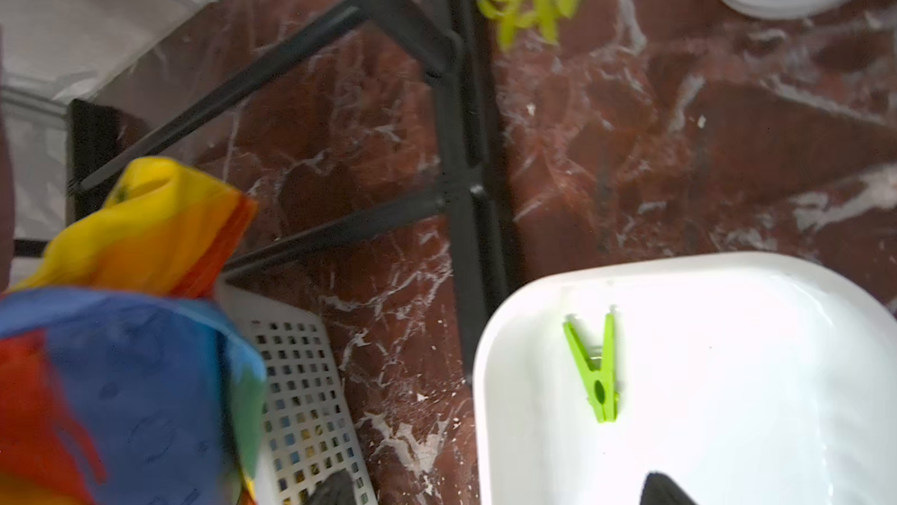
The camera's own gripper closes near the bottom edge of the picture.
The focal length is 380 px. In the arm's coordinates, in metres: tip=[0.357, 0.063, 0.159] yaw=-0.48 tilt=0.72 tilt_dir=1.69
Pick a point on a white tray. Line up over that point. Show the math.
White tray: at (777, 401)
Spot straight below the gripper: (602, 392)
Gap right in the image: about 0.081 m
Gap up in the image: about 0.002 m
Image right, in the arm's axes = (cos(yaw), sin(yaw)) = (cos(-0.48), sin(-0.48)) = (0.887, -0.462)
Image up, in the arm's axes = (-sin(yaw), cos(yaw)) = (0.462, 0.887)
Move = gap right * image right + gap up * image up = 0.081 * (0.887, -0.462) + 0.002 * (0.462, 0.887) = (0.073, -0.036) m
New position = tip + move = (0.357, 0.063) + (0.073, -0.036) = (0.430, 0.027) m
Length of the move = sqrt(0.073^2 + (-0.036)^2) = 0.081 m
Lined up to begin with (within 0.02 m)? 0.081 >= 0.02, so no
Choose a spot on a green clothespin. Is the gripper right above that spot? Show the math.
Green clothespin: at (599, 377)
Spot straight below the gripper: (602, 392)
Gap right in the image: about -0.001 m
Gap up in the image: about 0.007 m
Image right, in the arm's axes = (cos(yaw), sin(yaw)) = (cos(-0.48), sin(-0.48)) = (0.887, -0.462)
Image up, in the arm's axes = (-sin(yaw), cos(yaw)) = (0.462, 0.887)
Move = gap right * image right + gap up * image up = -0.001 * (0.887, -0.462) + 0.007 * (0.462, 0.887) = (0.002, 0.007) m
New position = tip + move = (0.357, 0.063) + (0.002, 0.007) = (0.359, 0.070) m
Length of the move = sqrt(0.002^2 + 0.007^2) = 0.007 m
Lined up (within 0.02 m)? 0.007 < 0.02, so yes
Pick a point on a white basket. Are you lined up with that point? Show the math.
White basket: at (307, 446)
Spot straight below the gripper: (602, 392)
Gap right in the image: about -0.177 m
Gap up in the image: about -0.039 m
Image right, in the arm's axes = (cos(yaw), sin(yaw)) = (cos(-0.48), sin(-0.48)) = (0.887, -0.462)
Image up, in the arm's axes = (-sin(yaw), cos(yaw)) = (0.462, 0.887)
Move = gap right * image right + gap up * image up = -0.177 * (0.887, -0.462) + (-0.039) * (0.462, 0.887) = (-0.175, 0.047) m
New position = tip + move = (0.357, 0.063) + (-0.175, 0.047) = (0.182, 0.110) m
Length of the move = sqrt((-0.175)^2 + 0.047^2) = 0.181 m
Lined up (within 0.02 m)? 0.181 >= 0.02, so no
